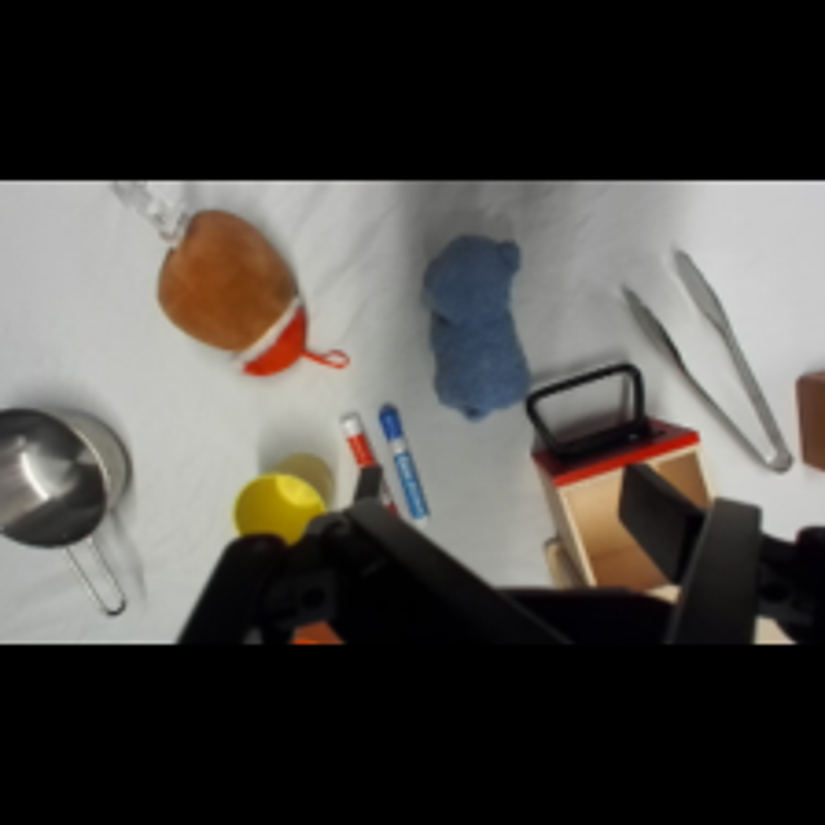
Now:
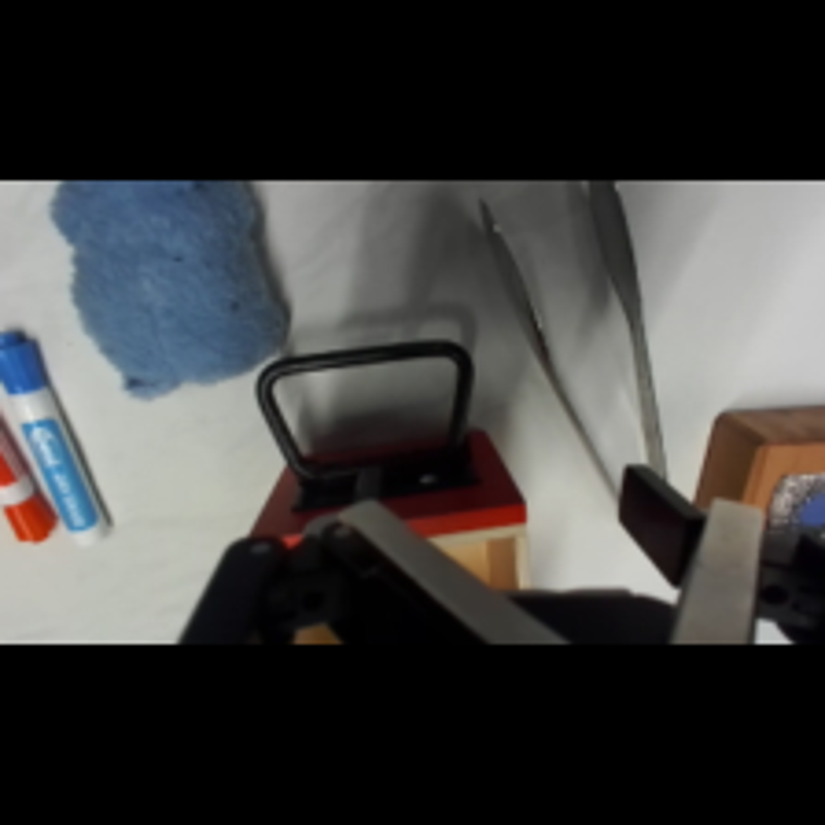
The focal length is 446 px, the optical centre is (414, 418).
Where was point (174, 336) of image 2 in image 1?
[496, 385]
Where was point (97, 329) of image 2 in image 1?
[458, 389]
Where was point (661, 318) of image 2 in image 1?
[741, 327]
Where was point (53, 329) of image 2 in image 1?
[406, 402]
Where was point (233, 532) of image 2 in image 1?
[499, 511]
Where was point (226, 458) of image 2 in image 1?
[494, 461]
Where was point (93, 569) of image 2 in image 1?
hidden
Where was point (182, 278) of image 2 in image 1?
[499, 356]
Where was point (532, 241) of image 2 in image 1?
[653, 303]
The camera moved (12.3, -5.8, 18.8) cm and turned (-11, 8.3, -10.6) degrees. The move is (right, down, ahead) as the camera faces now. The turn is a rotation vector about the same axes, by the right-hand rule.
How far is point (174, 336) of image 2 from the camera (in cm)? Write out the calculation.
Same point in image 1: (496, 385)
Lens distortion: small
Corrected for the turn = (496, 385) rotated by (11, -8.3, 10.6) degrees = (445, 308)
Shift in x = 445 - 174 = 271 px
Pixels from centre = 445 - 414 = 31 px
Depth = (focal length * move right - pixels from centre * move ahead) / shift = (446 * 12.3 - 31 * 18.8) / 271 = (5485.8 - 582.8) / 271 = 4903 / 271 = 18.1 cm
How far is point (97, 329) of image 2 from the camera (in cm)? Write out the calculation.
Same point in image 1: (458, 389)
Lens distortion: small
Corrected for the turn = (458, 389) rotated by (11, -8.3, 10.6) degrees = (407, 304)
Shift in x = 407 - 97 = 310 px
Pixels from centre = 407 - 414 = -7 px
Depth = (focal length * move right - pixels from centre * move ahead) / shift = (446 * 12.3 - (-7) * 18.8) / 310 = (5485.8 - (-131.6)) / 310 = 5617.4 / 310 = 18.1 cm
